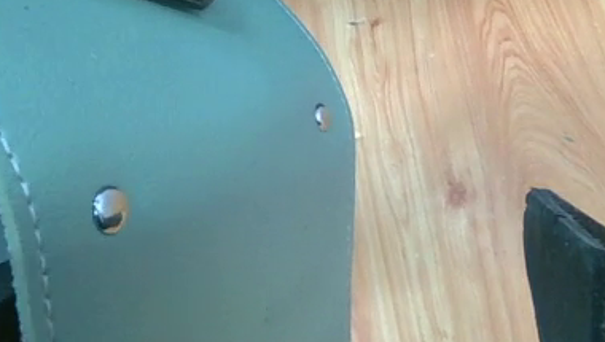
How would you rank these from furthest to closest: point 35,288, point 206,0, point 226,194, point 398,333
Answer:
point 398,333
point 206,0
point 226,194
point 35,288

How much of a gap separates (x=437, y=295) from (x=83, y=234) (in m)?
0.337

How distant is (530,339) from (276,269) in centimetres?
29.7

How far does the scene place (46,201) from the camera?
8.7 cm

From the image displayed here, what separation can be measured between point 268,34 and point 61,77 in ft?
0.195

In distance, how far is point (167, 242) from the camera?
0.341ft

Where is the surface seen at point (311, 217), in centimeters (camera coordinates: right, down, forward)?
(0.2, 0.9, 14.0)

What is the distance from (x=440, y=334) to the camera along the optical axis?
398mm

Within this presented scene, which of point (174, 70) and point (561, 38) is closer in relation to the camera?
point (174, 70)

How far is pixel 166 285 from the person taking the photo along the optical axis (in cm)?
10.4

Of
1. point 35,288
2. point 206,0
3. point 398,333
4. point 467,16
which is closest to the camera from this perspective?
point 35,288

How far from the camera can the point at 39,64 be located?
0.316 feet

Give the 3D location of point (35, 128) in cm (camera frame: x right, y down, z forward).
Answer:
(-3.3, -0.6, 9.0)

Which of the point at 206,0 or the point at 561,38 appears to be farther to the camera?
the point at 561,38

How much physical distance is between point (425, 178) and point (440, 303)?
2.97 inches

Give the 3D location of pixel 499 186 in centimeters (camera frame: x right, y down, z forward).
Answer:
(12.0, 1.0, 40.8)

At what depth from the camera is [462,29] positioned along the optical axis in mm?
439

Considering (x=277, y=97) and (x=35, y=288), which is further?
(x=277, y=97)

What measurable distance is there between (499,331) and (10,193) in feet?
1.145

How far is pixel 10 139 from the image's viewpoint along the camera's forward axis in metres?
0.086

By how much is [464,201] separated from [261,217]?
307 millimetres

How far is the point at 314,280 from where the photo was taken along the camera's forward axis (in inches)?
5.54

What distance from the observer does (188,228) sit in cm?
10.8
